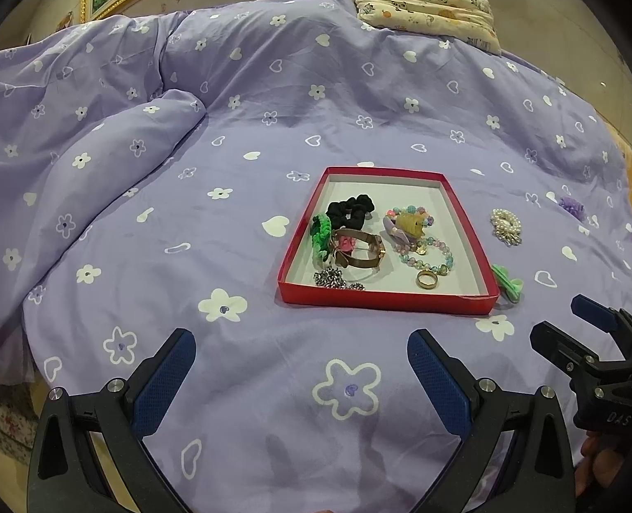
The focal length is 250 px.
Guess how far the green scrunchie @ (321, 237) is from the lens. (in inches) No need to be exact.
Depth: 11 in.
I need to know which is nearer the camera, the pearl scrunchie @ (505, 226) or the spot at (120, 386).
the spot at (120, 386)
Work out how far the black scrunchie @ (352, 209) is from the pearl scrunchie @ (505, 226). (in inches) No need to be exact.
Somewhere around 10 in.
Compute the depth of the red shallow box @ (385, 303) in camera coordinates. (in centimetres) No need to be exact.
21 cm from the camera.
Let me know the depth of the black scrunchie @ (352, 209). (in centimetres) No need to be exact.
About 34 cm from the camera.
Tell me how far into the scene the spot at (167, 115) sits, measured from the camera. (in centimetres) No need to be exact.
About 50 cm.
